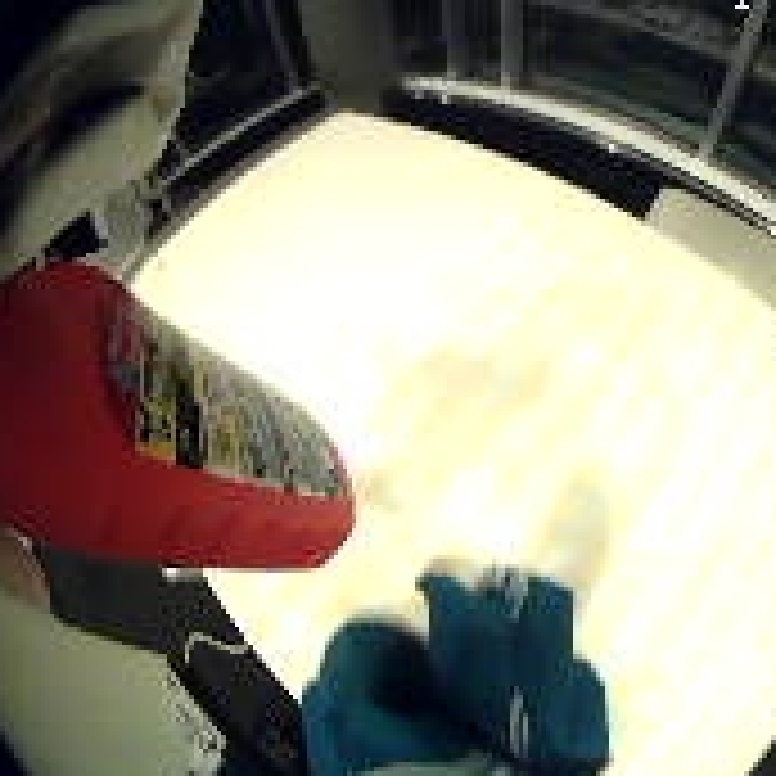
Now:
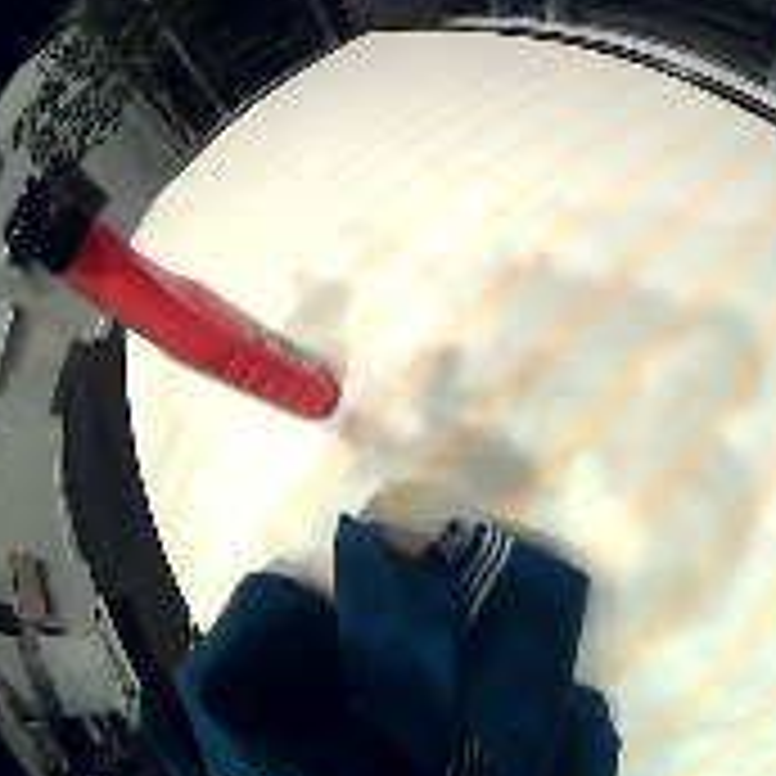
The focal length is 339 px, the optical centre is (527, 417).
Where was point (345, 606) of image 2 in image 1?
[439, 631]
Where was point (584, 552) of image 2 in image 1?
[565, 577]
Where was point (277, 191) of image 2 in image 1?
[295, 307]
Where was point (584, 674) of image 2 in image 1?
[577, 652]
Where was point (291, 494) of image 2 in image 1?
[370, 567]
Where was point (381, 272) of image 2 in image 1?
[414, 405]
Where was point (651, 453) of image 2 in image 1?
[601, 521]
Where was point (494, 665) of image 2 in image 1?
[532, 645]
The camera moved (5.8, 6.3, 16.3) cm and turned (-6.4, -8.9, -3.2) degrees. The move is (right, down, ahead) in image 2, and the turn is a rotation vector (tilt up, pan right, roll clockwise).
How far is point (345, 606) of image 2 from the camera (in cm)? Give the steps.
Same point in image 1: (439, 631)
Lens distortion: too large to triangulate
Estimated depth ≈ 17.1 cm
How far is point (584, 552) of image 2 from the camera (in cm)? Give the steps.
Same point in image 1: (565, 577)
Lens distortion: too large to triangulate
Estimated depth ≈ 21.2 cm
